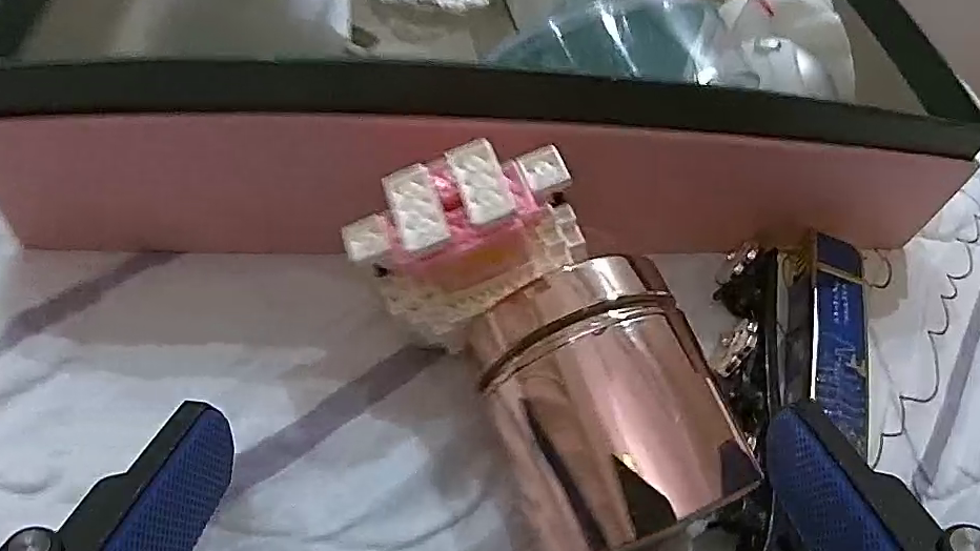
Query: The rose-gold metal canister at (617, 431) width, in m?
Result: 0.040
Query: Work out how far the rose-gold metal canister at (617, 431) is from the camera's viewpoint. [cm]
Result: 10.6
